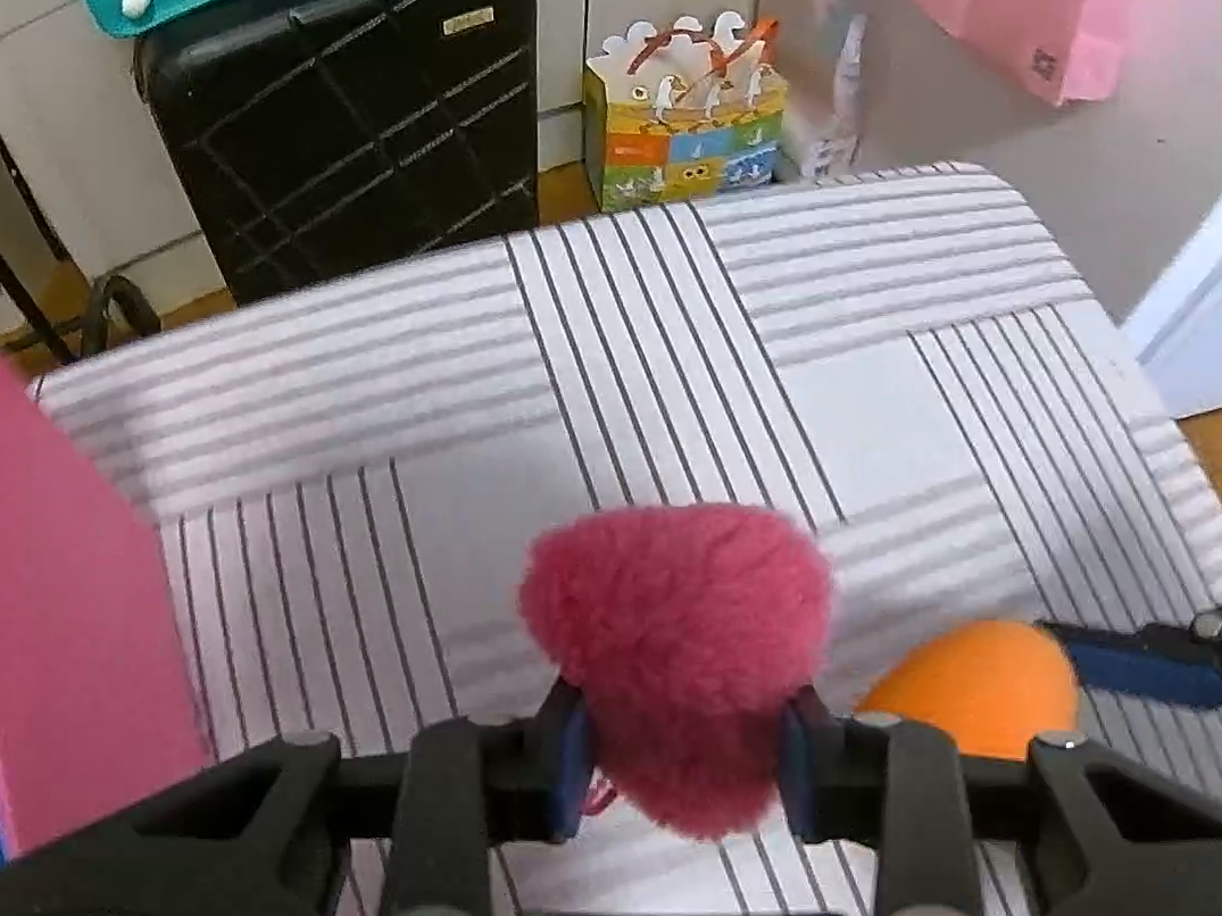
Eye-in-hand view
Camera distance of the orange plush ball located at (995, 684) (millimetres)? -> 172 mm
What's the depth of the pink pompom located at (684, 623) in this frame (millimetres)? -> 141 mm
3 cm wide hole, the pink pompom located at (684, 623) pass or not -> No
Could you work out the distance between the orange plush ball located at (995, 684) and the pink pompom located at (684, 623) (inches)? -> 3.0 in
